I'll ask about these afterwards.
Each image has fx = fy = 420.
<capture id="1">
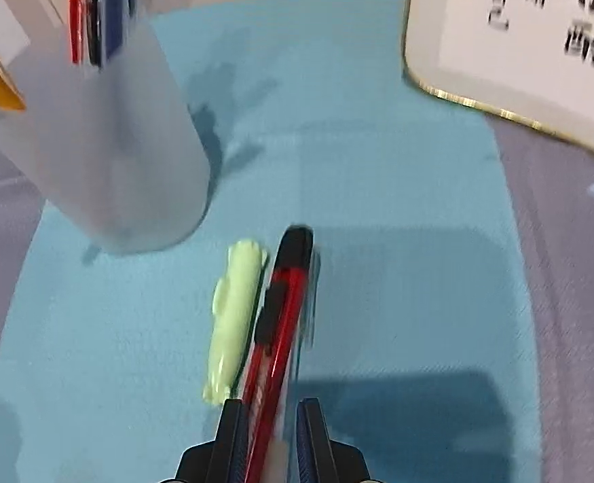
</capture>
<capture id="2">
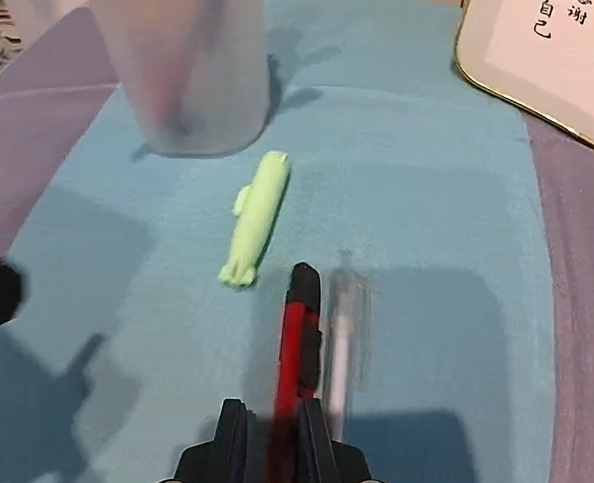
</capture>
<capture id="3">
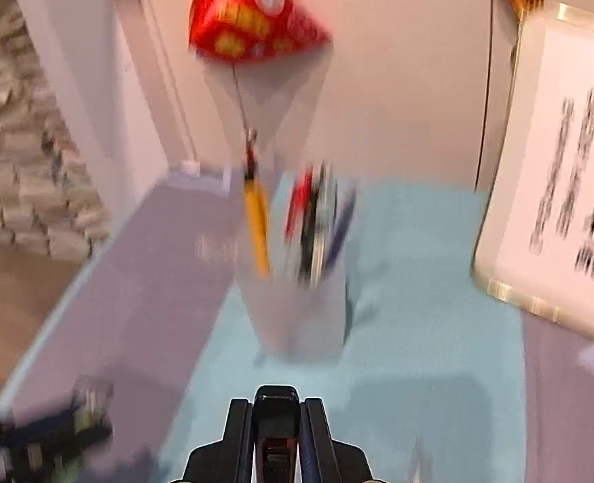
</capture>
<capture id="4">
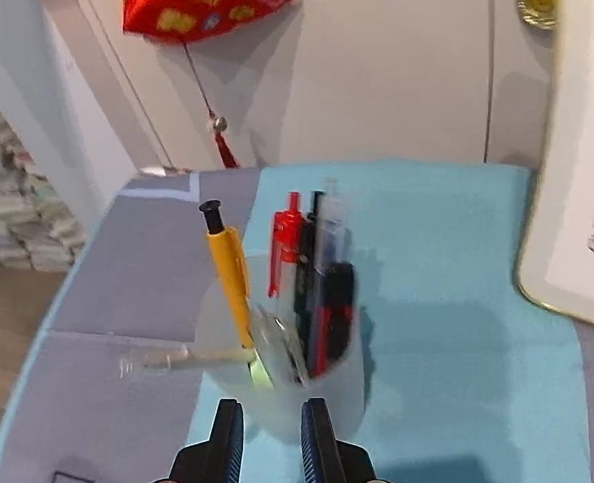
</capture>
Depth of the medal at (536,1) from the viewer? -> 36.8 cm.
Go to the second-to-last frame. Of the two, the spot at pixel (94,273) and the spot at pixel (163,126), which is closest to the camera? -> The spot at pixel (94,273).
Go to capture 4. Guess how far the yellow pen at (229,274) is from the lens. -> 18.8 cm.
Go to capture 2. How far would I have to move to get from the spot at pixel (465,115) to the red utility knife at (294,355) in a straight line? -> 17.0 cm.
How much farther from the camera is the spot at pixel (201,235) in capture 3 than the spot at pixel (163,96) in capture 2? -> 26.0 cm.
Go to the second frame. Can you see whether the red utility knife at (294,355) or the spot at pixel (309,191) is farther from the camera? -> The spot at pixel (309,191).
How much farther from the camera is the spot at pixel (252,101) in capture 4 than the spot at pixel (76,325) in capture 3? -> 23.7 cm.
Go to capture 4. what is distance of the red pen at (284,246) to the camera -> 18.7 cm.
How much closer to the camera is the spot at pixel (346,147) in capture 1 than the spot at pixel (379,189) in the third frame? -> 25.2 cm.
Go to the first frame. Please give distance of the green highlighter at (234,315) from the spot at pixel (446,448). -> 9.3 cm.
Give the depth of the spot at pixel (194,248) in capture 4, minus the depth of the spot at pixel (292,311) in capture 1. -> 20.5 cm.
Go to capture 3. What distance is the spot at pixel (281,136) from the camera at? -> 71.9 cm.
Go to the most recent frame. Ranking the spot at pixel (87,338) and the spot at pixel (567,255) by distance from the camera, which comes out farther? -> The spot at pixel (87,338).
